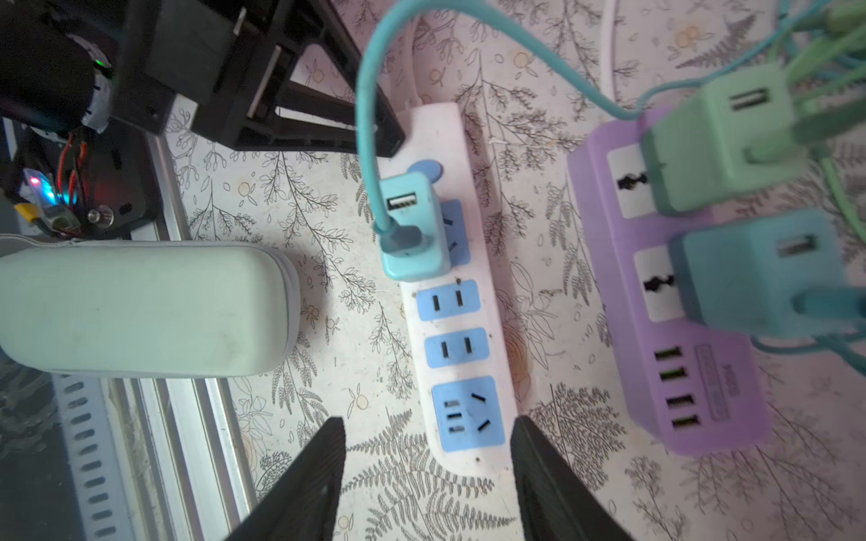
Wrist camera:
Q1. If the robot finishes with the white power strip @ <445, 131> and moves on to the mint-green charger, is its sideways motion in the image to the left or right?
A1. right

Q2. Cutting a taut straight cable from the camera to each object, which object, the mint-green charger or the white power strip @ <445, 131>, gets the longer cable?
A2. the white power strip

Q3. Suppose the purple power strip @ <609, 235> gets packed so it sits right over the white power strip @ <445, 131>. In the photo, does the purple power strip @ <609, 235> move left or right?
A3. left

Q4. After turning the picture upside down, would the purple power strip @ <609, 235> end up nearer the bottom edge than the mint-green charger?
A4. no

Q5. At a constant speed, which of the mint-green charger or the white power strip @ <445, 131> would the camera reach later if heading straight for it?
A5. the white power strip

Q6. Would taping a card over the left half of the image leave the mint-green charger mostly uncovered?
A6. yes

